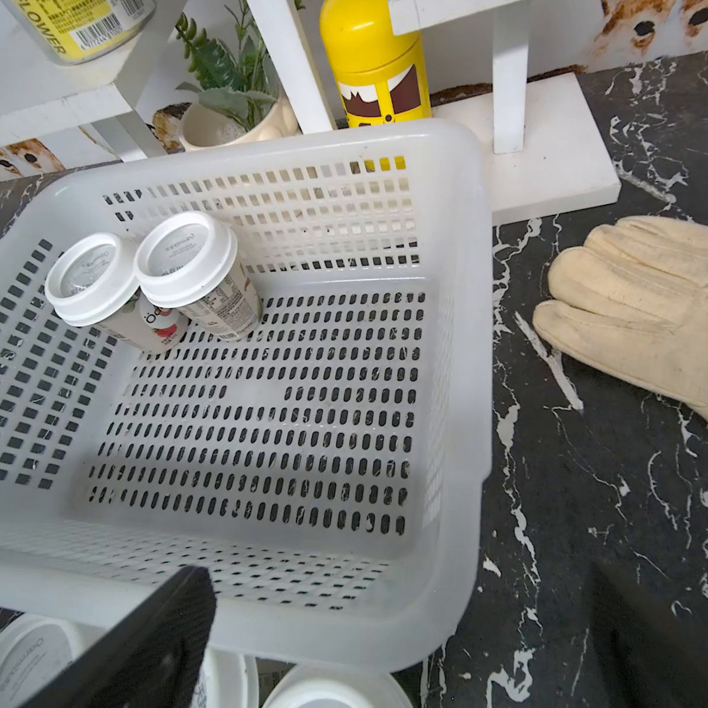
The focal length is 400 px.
> would 50 cm of forward travel leave the gripper short of the yogurt cup at (186, 264)
Write 1 for yes and 0 for no.
0
> Tell me the along-axis distance from the gripper's tips to the yogurt lid at (92, 281).
22.2 cm
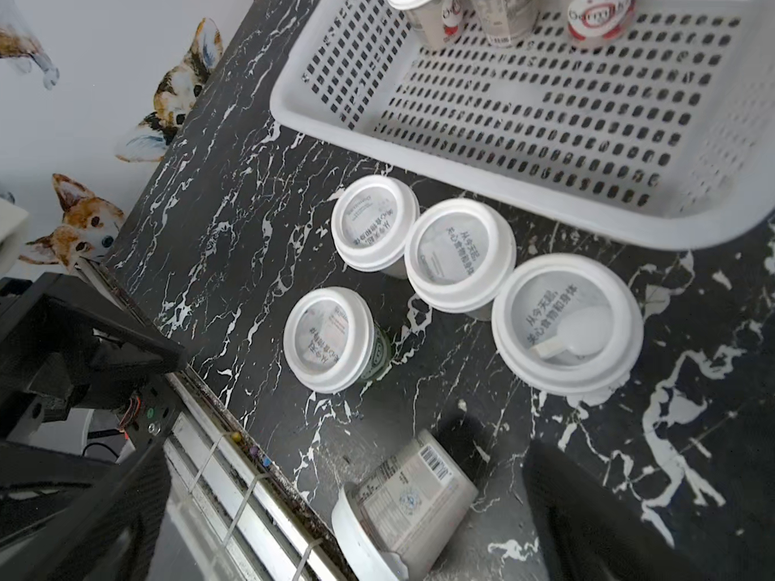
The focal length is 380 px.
> would 10 cm of forward travel leave the gripper short of the white slotted basket at (648, 138)
Write 1 for yes and 0 for no.
1
> Tell me the along-axis distance from the gripper's tips to the yogurt at (459, 247).
15.8 cm
